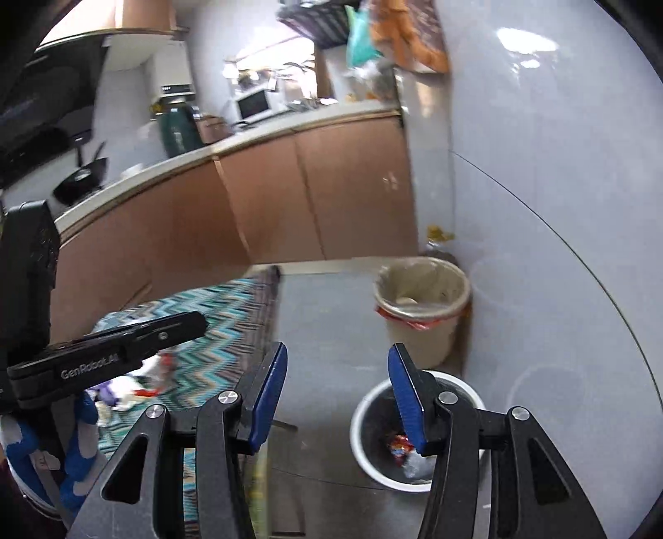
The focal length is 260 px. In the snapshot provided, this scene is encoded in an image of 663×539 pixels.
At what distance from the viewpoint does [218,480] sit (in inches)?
1.59

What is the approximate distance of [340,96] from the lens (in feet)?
4.032

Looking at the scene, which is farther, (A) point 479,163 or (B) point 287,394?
(B) point 287,394

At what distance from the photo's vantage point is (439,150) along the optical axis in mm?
708

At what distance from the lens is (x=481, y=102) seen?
0.321 m

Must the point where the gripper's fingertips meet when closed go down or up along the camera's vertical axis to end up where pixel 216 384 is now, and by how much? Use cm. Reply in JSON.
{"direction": "down", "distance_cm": 9.6}

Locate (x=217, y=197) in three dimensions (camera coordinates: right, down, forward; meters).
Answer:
(-0.592, -0.419, 1.111)

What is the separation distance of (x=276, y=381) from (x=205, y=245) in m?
1.144

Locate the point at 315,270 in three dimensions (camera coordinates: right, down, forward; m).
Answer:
(-0.117, -0.062, 1.340)

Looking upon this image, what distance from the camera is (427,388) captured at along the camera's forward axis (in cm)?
7.9

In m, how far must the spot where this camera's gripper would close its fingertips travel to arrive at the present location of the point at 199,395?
0.258

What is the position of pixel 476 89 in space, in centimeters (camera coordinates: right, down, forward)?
(26.1, -36.3, 32.5)

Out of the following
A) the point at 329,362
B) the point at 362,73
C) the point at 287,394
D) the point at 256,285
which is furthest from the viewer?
the point at 329,362

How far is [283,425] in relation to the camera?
0.650 m

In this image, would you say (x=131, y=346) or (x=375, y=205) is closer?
(x=131, y=346)

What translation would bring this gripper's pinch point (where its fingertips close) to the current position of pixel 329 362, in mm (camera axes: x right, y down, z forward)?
(-30, 242, 730)

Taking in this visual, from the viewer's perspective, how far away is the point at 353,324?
3.274 ft

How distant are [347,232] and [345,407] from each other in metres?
0.764

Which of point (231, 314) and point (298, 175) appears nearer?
point (231, 314)

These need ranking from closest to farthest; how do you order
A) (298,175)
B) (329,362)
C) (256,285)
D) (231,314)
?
(231,314), (256,285), (329,362), (298,175)

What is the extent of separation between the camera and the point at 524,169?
242 mm

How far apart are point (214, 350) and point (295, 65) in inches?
64.14

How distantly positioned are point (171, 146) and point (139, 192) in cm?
58.2

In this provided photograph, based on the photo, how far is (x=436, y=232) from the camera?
31.02 inches

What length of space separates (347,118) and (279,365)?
1.017 metres

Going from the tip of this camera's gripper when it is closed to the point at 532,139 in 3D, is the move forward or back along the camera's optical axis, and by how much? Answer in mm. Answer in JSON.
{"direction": "forward", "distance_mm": 68}

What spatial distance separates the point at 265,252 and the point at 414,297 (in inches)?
33.63
